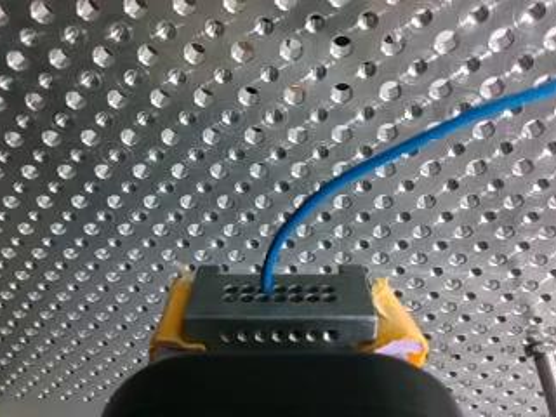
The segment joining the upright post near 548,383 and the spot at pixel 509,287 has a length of 6.6cm.
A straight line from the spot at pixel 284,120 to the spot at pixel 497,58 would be 9.0cm long.
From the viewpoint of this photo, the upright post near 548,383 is 30.5cm away.
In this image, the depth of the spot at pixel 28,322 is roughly 36.0cm.
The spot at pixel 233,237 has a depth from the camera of 28.6cm.
